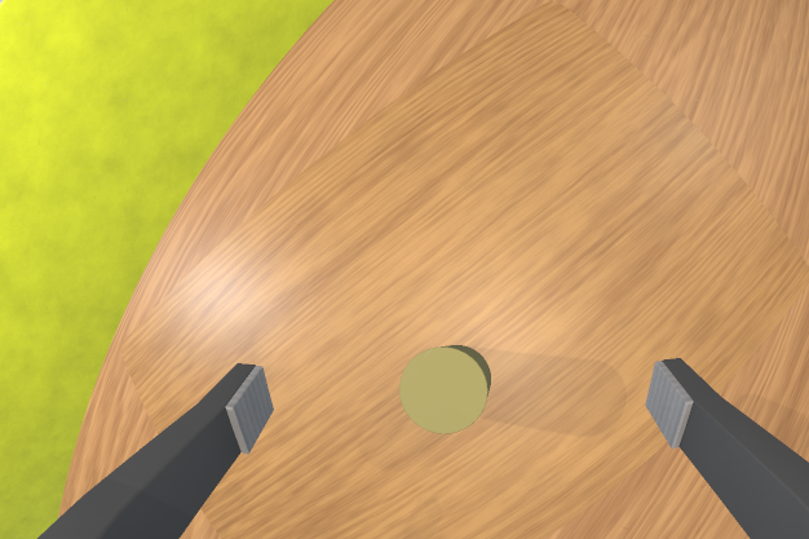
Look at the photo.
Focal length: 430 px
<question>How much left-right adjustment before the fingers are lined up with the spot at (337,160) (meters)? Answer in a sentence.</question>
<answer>The left/right gap between the gripper fingers and the spot at (337,160) measures 0.078 m to the left.</answer>
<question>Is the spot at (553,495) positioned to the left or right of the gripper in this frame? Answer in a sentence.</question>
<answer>To line up with the spot at (553,495), the gripper must shift right.</answer>
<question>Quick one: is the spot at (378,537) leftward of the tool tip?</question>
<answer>Yep</answer>
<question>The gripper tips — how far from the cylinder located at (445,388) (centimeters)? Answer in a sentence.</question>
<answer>The distance separating the cylinder located at (445,388) from the fingertips is 7.6 cm.</answer>
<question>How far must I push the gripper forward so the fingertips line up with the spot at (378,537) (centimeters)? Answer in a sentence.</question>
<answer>Only counting the approach direction, the spot at (378,537) is forward of the fingertip plane by 6.7 cm.</answer>
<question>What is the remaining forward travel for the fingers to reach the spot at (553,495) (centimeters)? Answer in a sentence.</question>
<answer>The approach depth from the fingertips to the spot at (553,495) is about 7.3 cm.</answer>
